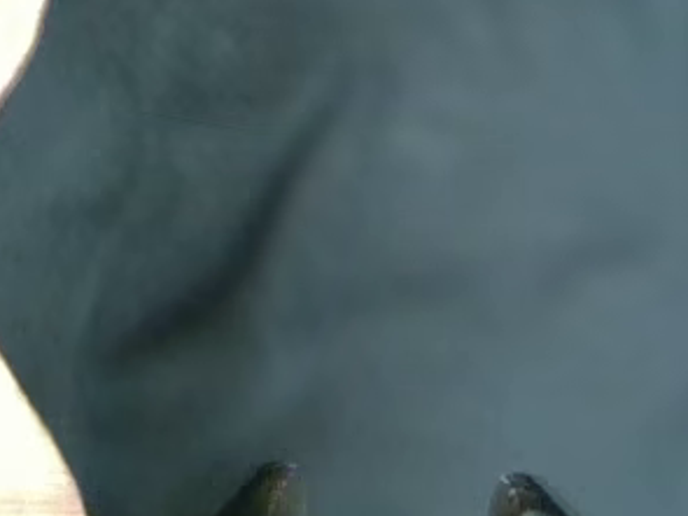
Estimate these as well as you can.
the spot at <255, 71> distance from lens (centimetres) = 23
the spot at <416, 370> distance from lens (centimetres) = 23
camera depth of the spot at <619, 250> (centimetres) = 24
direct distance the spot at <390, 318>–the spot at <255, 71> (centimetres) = 9
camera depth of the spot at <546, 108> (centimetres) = 23
